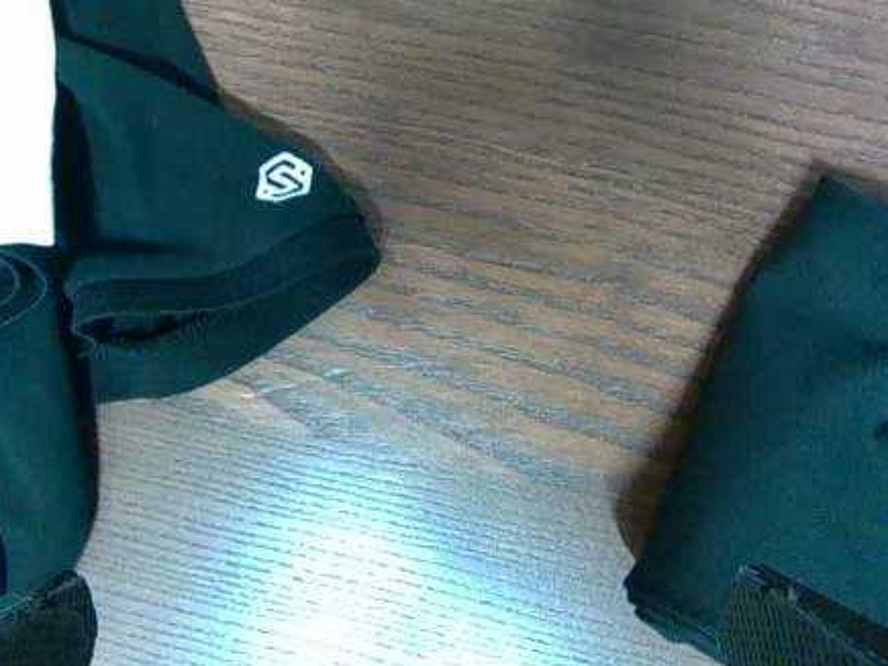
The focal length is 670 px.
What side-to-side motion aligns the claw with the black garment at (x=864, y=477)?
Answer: 141 mm to the right
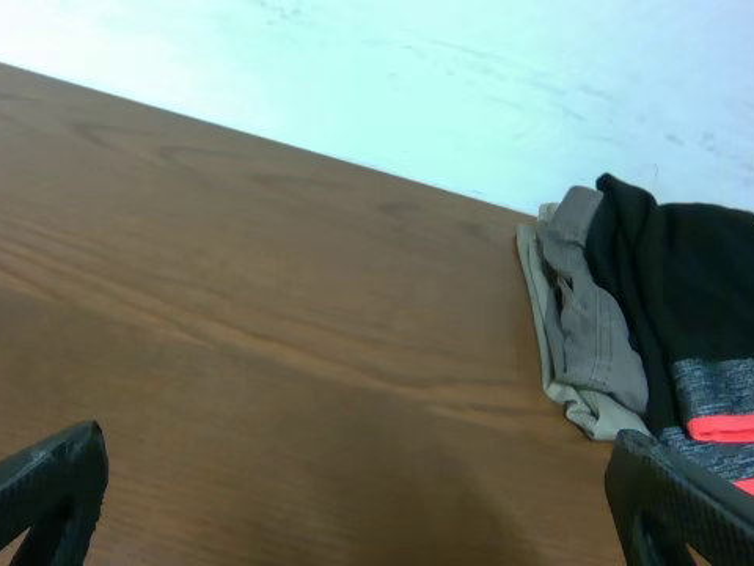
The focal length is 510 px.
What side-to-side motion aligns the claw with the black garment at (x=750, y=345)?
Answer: 259 mm to the right
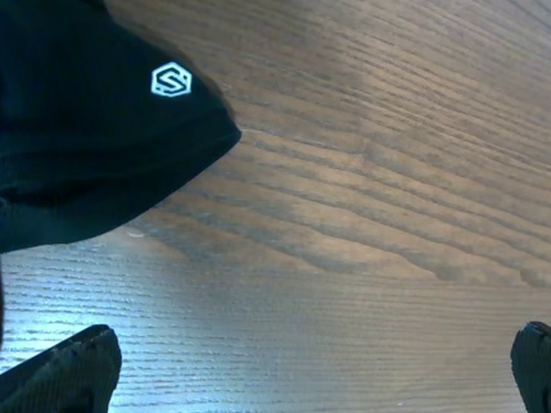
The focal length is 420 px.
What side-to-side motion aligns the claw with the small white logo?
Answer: 67 mm to the left
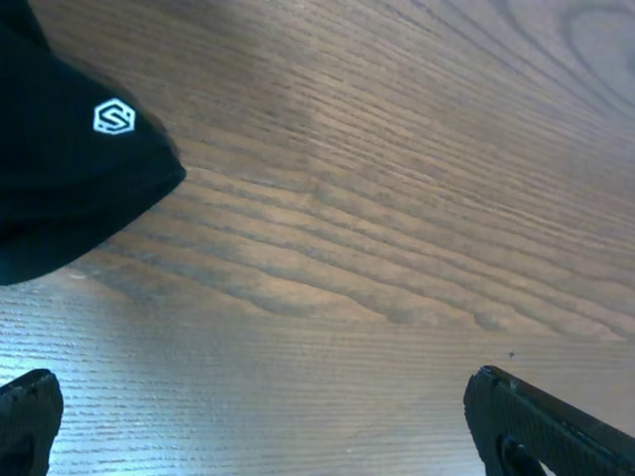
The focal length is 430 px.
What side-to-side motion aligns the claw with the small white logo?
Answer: 67 mm to the left
